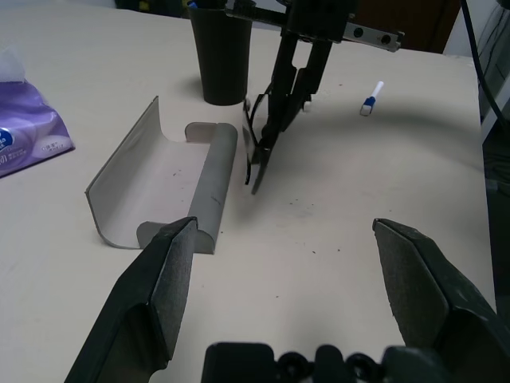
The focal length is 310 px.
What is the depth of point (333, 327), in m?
0.186
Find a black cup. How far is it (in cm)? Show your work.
Pixel: (221, 36)
Edge pixels: (198, 56), (249, 56)
Size in pixels = 249 - 198 = 51 px
Physical size ≈ 6.3 cm
Distance from the camera = focal length × physical size / size in pixels = 310 × 6.3 / 51 = 38.3 cm
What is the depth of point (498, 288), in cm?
21.7
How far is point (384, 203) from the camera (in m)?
0.271
